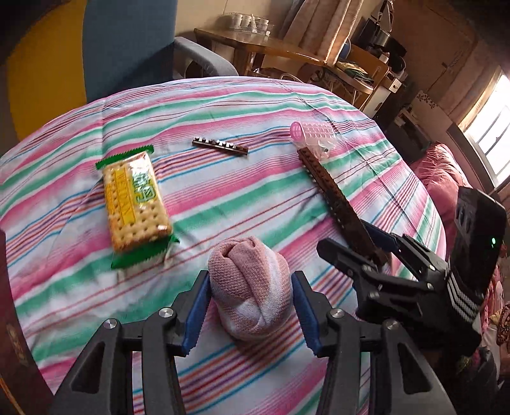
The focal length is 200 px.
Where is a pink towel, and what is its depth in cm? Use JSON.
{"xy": [250, 277], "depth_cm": 10.5}
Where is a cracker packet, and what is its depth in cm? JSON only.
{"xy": [140, 225], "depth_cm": 12.3}
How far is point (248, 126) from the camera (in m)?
0.234
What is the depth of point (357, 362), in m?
0.046
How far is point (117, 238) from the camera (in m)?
0.114
